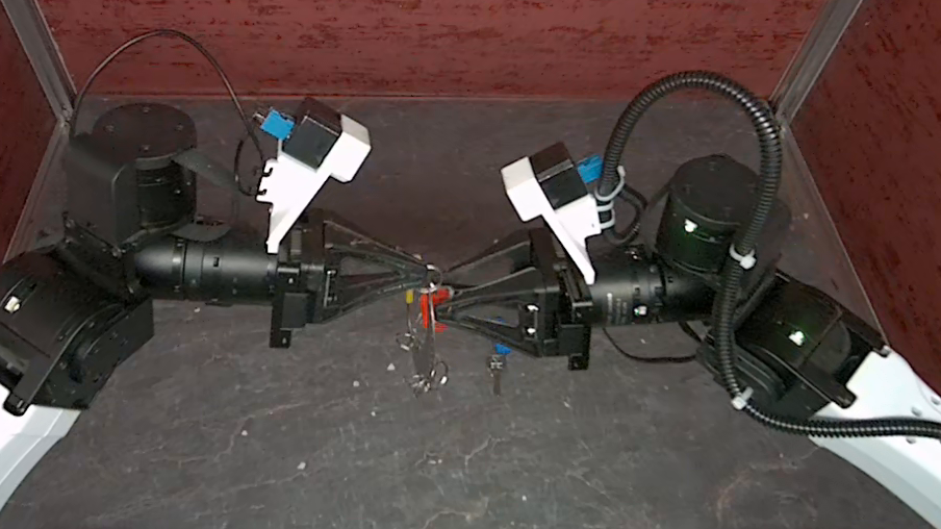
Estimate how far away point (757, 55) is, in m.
1.21
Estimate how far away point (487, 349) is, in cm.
95.7
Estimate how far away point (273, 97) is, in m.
1.26
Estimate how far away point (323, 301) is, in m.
0.49
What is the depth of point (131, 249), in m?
0.42
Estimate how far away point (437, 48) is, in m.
1.19
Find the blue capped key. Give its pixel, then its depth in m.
(501, 351), 0.951 m
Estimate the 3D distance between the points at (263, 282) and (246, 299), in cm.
1.8
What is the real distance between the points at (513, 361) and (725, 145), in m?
0.53
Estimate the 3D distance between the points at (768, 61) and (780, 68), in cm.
3.8
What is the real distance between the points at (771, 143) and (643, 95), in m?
0.07
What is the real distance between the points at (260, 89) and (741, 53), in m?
0.79
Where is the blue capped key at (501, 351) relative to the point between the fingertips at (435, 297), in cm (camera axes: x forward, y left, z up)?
40.7, -10.6, -13.5
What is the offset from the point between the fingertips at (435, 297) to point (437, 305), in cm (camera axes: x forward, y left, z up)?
-1.3, -0.1, -0.4
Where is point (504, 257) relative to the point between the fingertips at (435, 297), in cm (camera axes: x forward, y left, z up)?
0.0, -5.0, 2.9
